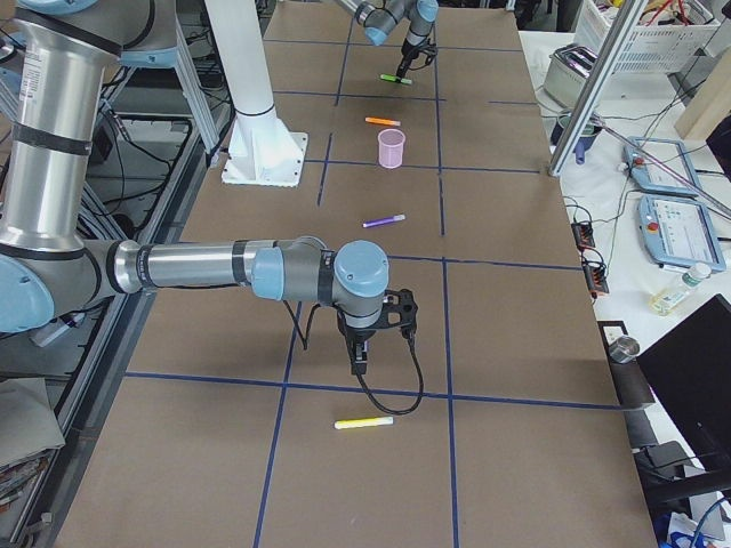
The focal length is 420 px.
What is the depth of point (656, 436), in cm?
103.6
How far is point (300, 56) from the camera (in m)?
1.879
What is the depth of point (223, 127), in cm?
138.2
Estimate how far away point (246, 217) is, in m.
1.338
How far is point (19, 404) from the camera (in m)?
1.636
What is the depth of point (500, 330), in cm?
111.1
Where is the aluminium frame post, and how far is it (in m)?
(603, 75), 1.130 m
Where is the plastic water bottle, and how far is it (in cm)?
(675, 290), 118.1 cm
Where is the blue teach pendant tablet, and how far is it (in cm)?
(649, 161), 155.4 cm
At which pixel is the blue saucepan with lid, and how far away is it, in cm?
(593, 126), 162.5 cm
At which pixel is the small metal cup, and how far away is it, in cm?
(624, 349), 108.8 cm
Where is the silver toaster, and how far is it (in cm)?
(569, 66), 177.0 cm
